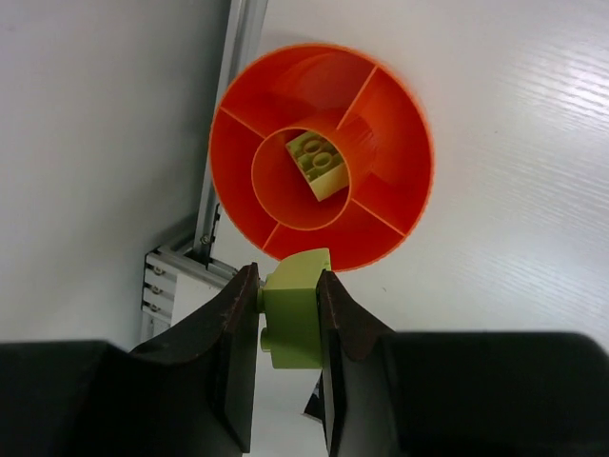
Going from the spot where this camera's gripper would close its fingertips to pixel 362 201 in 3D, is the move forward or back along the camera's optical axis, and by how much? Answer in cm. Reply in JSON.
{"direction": "forward", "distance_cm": 8.9}

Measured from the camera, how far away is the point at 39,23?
0.772 ft

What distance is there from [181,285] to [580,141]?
40.4 cm

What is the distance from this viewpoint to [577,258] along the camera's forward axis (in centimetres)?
29.6

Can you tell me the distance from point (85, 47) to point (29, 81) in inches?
1.92

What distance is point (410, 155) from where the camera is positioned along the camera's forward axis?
10.69 inches

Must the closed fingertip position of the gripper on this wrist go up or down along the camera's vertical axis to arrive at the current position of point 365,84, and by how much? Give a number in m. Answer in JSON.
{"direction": "up", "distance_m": 0.098}

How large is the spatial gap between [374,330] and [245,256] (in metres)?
0.327

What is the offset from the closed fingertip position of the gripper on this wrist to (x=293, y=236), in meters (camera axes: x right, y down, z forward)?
(-0.004, -0.013, 0.126)

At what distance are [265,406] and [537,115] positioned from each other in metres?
0.430

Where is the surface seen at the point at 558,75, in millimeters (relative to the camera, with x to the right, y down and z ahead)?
(172, -105, 254)

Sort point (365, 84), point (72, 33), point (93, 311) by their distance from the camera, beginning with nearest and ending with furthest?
point (365, 84) < point (72, 33) < point (93, 311)

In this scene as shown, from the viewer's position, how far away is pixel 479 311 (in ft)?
1.115

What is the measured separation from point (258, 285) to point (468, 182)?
23.2cm

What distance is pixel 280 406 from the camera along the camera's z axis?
1.521 ft

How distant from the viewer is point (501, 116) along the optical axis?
0.899ft

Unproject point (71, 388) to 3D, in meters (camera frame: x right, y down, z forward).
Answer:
(-0.021, 0.014, 0.033)

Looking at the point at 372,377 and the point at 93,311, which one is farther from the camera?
the point at 93,311

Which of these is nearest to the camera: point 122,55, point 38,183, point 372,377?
point 372,377

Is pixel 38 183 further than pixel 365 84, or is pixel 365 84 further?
pixel 38 183

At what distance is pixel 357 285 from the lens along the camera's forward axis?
369mm

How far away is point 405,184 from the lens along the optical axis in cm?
27.6

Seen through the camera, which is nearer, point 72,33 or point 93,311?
point 72,33

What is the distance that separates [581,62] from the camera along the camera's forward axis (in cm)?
24.7

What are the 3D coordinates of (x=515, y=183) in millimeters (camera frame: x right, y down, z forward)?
(162, -36, 289)

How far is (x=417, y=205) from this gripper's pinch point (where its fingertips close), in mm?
121

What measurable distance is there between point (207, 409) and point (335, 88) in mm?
276
